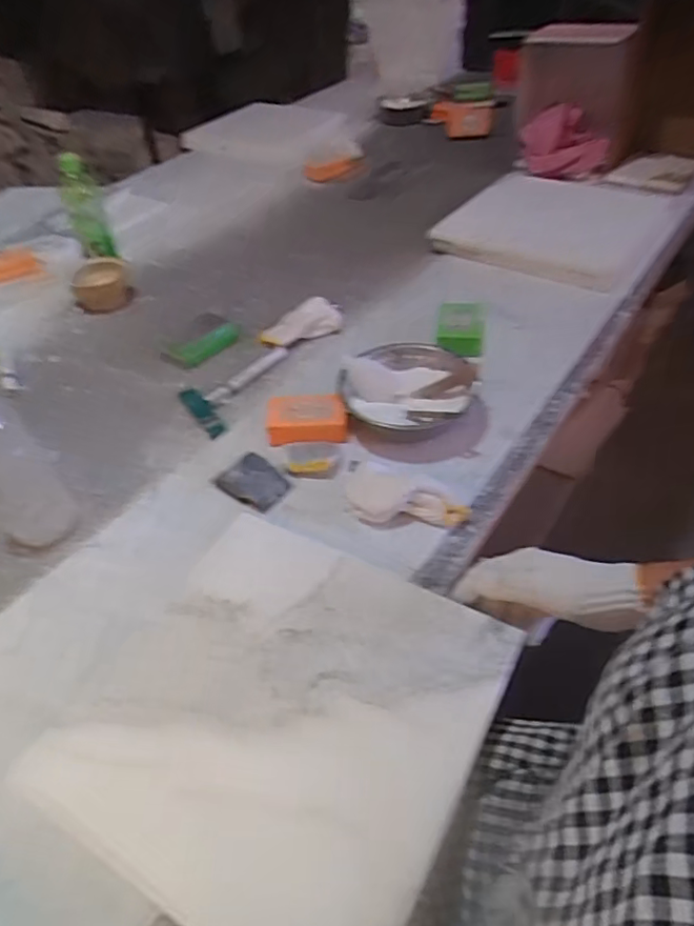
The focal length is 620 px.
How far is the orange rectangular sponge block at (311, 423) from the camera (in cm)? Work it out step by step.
Opposite edges: (265, 422), (348, 418)
Physical span ≈ 10.0 cm
Apparent span = sqrt((348 - 265)^2 + (422 - 418)^2) = 83 px
Distance = focal length * physical span / apparent span = 620 * 10.0 / 83 = 74.7 cm
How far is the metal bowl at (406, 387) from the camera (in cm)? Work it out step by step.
Opposite edges: (337, 387), (473, 387)
Physical span ≈ 16.7 cm
Apparent span = 473 - 337 = 136 px
Distance = focal length * physical span / apparent span = 620 * 16.7 / 136 = 76.1 cm
